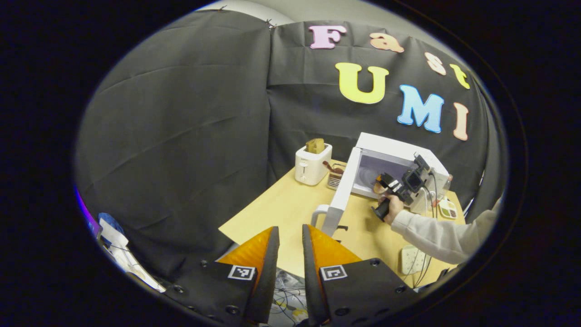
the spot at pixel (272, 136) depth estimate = 115.8 centimeters
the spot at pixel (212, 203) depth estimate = 78.9 centimeters
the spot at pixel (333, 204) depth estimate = 26.5 centimeters
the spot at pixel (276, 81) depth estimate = 91.5 centimeters
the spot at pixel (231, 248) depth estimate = 95.9 centimeters
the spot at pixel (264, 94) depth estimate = 93.1 centimeters
